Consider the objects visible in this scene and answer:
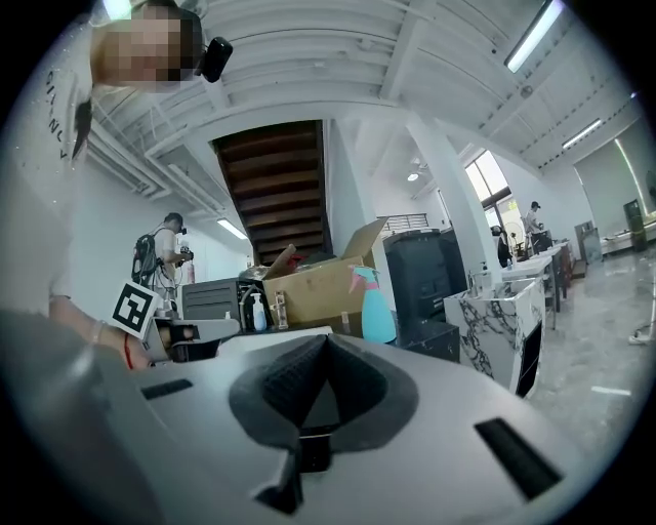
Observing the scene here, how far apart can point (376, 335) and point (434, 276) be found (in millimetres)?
1075

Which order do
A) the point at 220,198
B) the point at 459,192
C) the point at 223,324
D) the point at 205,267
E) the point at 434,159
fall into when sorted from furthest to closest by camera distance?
1. the point at 205,267
2. the point at 220,198
3. the point at 434,159
4. the point at 459,192
5. the point at 223,324

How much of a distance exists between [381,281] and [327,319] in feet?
1.564

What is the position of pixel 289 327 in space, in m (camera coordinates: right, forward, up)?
(-0.169, 0.654, -0.304)

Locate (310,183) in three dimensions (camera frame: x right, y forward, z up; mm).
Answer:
(-225, 1911, 1018)

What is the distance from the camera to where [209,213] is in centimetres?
240.0

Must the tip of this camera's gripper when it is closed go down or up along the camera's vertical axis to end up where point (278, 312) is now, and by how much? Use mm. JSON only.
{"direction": "down", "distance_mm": 189}

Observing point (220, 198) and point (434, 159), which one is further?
point (220, 198)

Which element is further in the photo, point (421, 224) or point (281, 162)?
point (421, 224)

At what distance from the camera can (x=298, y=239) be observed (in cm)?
259.3

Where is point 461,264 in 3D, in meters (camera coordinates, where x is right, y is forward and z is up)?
(1.244, 1.166, -0.036)

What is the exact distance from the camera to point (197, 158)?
128.7 cm

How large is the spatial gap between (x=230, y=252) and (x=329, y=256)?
330.2cm

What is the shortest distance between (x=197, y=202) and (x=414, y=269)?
3.081 metres

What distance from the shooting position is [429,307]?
1045 millimetres

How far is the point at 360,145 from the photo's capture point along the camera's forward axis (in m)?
4.252

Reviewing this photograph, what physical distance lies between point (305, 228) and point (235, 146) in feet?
4.878

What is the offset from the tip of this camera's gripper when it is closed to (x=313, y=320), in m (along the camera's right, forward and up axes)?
(-0.062, 0.628, -0.246)

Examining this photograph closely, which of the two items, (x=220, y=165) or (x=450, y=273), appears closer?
(x=450, y=273)

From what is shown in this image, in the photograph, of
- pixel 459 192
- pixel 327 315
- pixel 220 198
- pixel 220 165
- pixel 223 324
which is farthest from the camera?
pixel 220 198

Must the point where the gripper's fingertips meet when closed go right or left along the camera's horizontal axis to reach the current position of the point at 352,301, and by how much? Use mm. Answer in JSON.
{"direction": "right", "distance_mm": 132}

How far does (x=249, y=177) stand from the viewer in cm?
174.6

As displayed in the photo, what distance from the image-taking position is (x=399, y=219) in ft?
19.817

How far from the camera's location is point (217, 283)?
36.80 inches

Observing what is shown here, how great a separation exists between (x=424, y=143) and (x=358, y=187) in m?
0.952

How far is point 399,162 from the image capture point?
16.626 ft

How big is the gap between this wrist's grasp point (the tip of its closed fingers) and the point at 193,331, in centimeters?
18.6
